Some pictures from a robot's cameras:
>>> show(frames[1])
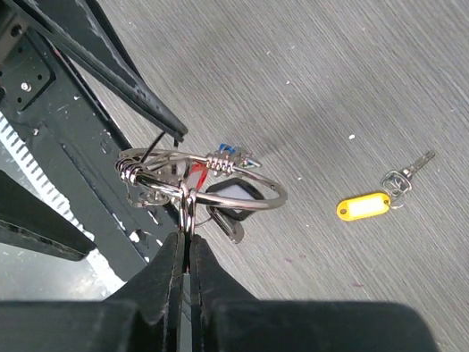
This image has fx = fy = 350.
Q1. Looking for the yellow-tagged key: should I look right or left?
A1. Right.

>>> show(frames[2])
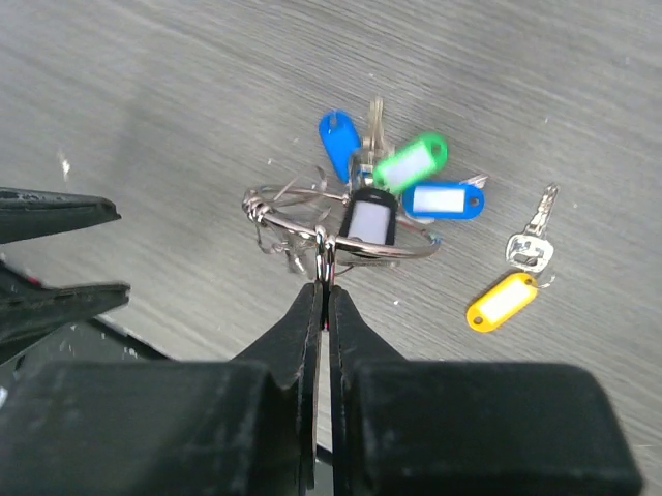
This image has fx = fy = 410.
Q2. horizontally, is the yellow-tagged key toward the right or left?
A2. Right.

